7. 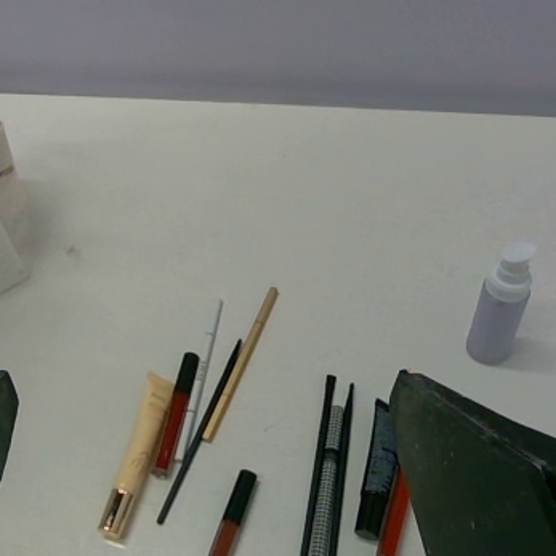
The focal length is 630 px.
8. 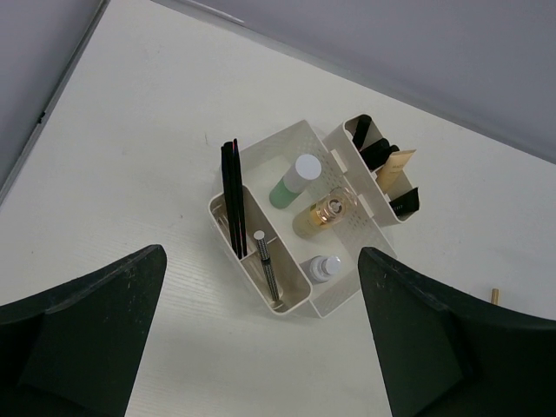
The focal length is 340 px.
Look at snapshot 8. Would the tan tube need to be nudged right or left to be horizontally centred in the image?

left

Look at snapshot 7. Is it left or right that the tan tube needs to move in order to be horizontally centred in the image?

right

